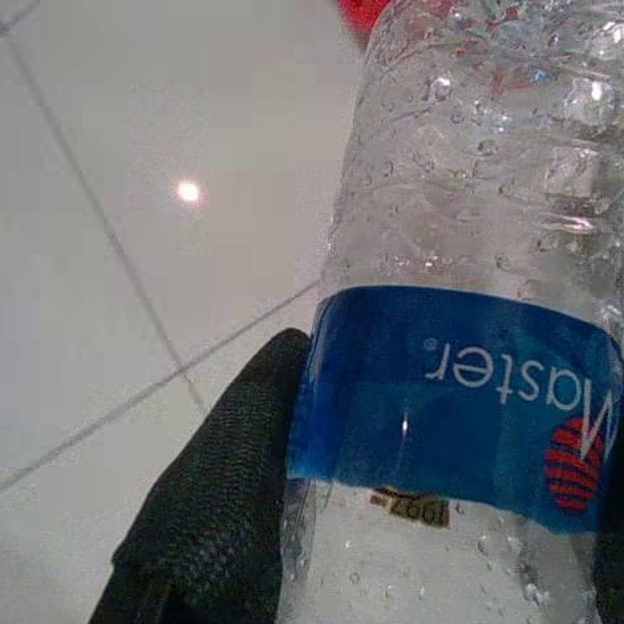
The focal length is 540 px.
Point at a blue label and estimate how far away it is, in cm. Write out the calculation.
Location: (473, 344)
Endpoints: (304, 371), (616, 432)
Span in pixels = sqrt((616 - 304)**2 + (432 - 371)**2) = 318 px
Actual span ~ 4.3 cm
Distance = focal length * actual span / span in pixels = 540 * 4.3 / 318 = 7.3 cm
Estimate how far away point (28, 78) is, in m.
0.74
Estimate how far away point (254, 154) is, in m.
0.67
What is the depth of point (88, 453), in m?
0.70
